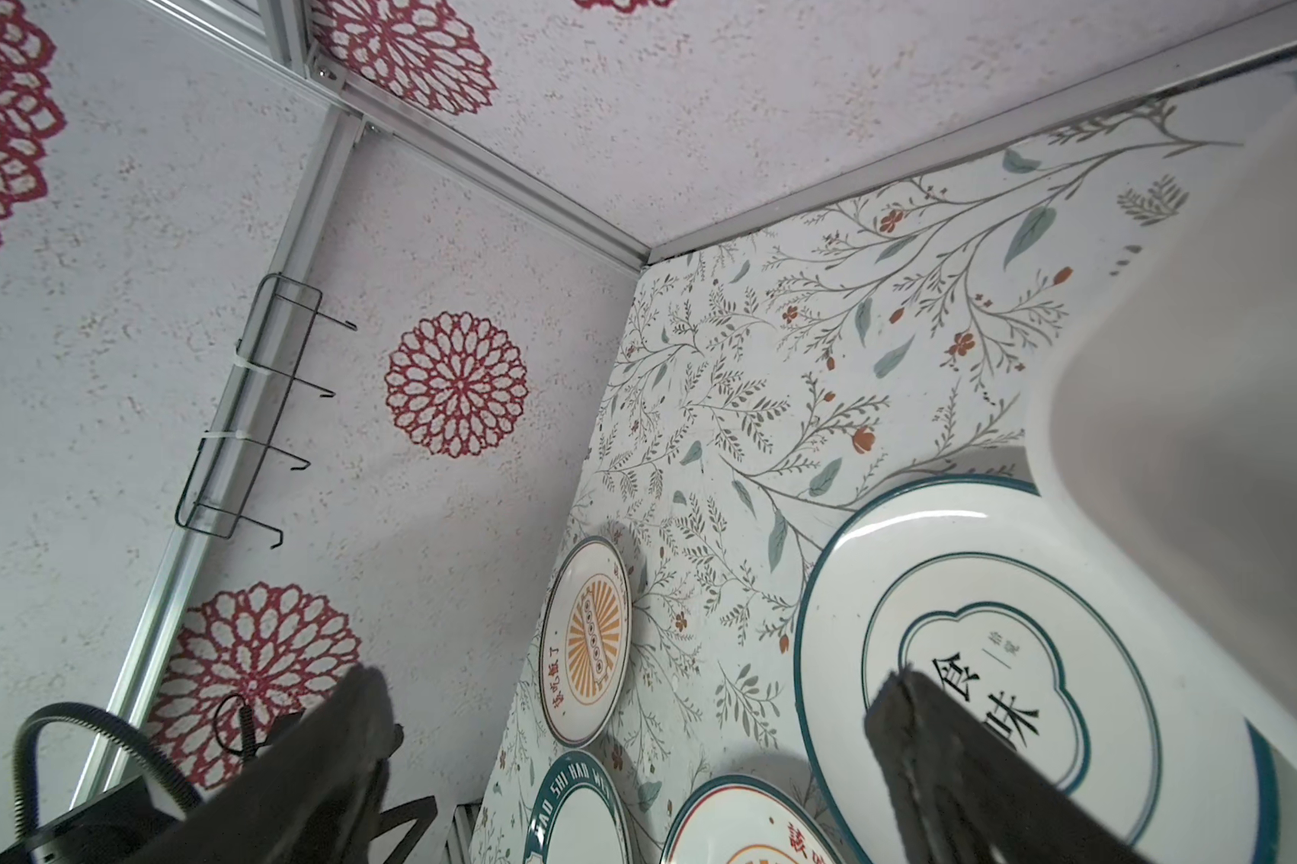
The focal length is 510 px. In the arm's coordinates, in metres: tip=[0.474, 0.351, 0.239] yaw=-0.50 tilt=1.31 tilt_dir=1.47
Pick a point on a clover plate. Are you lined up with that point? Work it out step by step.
Clover plate: pixel (1027, 679)
Going straight down, the gripper lands at: (1114, 769)
Offset right in the image ≈ -0.017 m
Offset up in the image ≈ 0.031 m
Image right, in the arm's axes = (cos(yaw), sin(yaw)) = (cos(-0.50), sin(-0.50)) = (0.878, -0.479)
Image up, in the arm's axes = (-sin(yaw), cos(yaw)) = (0.479, 0.878)
Move = offset right × image right + offset up × image up = -0.017 × (0.878, -0.479) + 0.031 × (0.479, 0.878) = (0.000, 0.035) m
Target = tip + move = (0.474, 0.351) + (0.000, 0.035) = (0.474, 0.386) m
Length of the move = √(0.000² + 0.035²) = 0.035 m
Lined up (within 0.02 m)? 0.035 ≥ 0.02, so no
